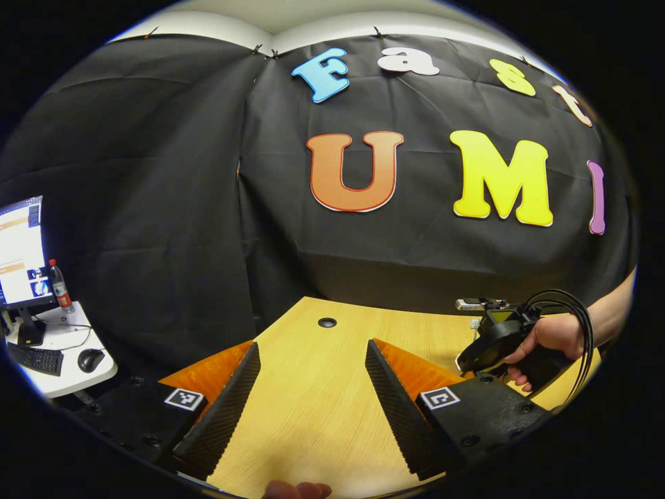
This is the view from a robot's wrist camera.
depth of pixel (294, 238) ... 27.2 in.
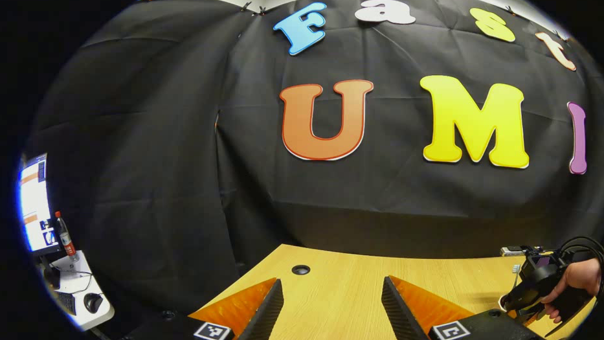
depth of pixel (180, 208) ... 22.6 in.
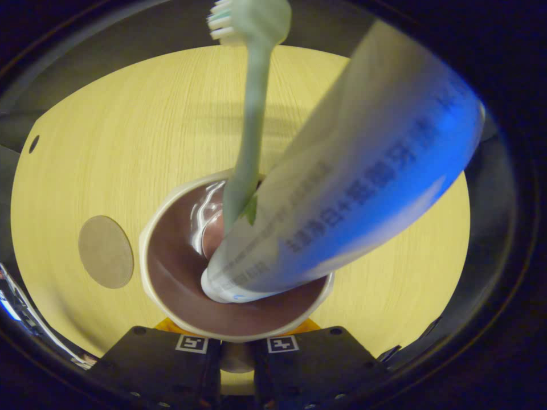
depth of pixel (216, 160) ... 6.1 in.
